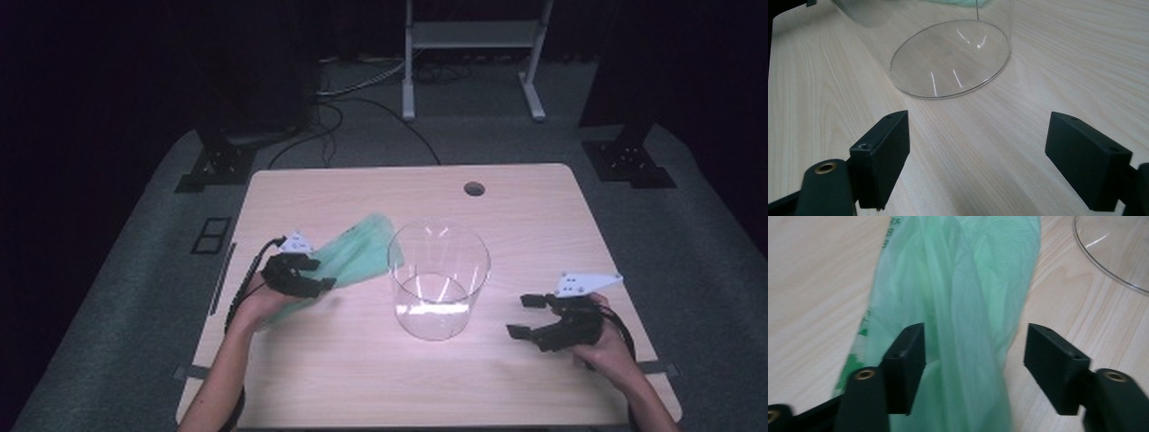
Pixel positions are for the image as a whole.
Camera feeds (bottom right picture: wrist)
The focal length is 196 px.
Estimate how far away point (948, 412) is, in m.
0.097
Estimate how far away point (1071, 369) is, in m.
0.066
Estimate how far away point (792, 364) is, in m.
0.124
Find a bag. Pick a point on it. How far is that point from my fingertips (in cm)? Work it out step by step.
Where the fingertips would meet: at (975, 337), depth ≈ 11.4 cm
Bag: at (961, 306), depth ≈ 13.8 cm
Ahead = object depth − fingertip depth = 13.8 − 11.4 = 2.4 cm
Right of the fingertips ≈ -0.7 cm
Down from the fingertips ≈ -2.0 cm
Total distance = √(ahead² + right² + down²) = √(2.4² + (-0.7)² + (-2.0)²) = 3.2 cm
